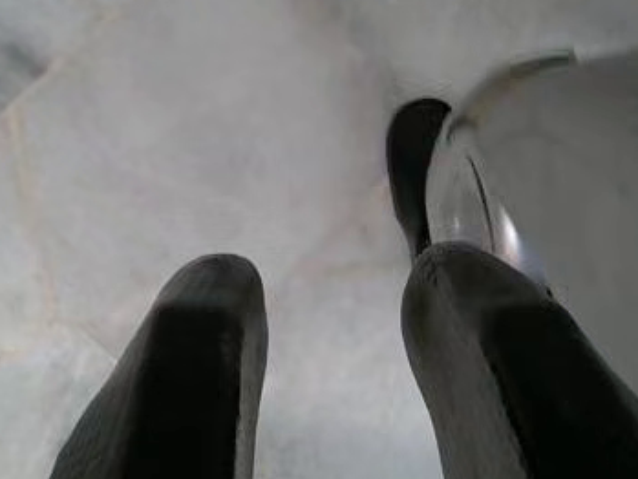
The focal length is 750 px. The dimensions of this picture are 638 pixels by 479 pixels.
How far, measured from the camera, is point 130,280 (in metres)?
0.684

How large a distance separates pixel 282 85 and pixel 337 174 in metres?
0.093

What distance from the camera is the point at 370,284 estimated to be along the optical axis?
26.24 inches

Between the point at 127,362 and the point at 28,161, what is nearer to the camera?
the point at 127,362

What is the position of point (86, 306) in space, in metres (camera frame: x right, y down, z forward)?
(-0.218, 0.063, 0.690)

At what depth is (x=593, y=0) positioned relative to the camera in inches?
24.94

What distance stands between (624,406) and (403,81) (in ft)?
1.976

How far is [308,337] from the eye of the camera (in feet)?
2.215

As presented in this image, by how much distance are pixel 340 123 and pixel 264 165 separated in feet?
0.255

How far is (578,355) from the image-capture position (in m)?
0.071

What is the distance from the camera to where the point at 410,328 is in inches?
4.04

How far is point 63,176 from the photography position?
2.231 feet

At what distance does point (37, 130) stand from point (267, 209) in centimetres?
22.8

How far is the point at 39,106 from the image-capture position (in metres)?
0.676

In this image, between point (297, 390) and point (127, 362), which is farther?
point (297, 390)

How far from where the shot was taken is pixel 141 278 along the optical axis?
0.683 meters

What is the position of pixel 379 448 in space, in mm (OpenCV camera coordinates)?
(54, 190, 680)

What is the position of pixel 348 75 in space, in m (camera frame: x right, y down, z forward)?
(0.025, -0.144, 0.652)

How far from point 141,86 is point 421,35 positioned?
253 millimetres

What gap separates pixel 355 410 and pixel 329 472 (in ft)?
0.209
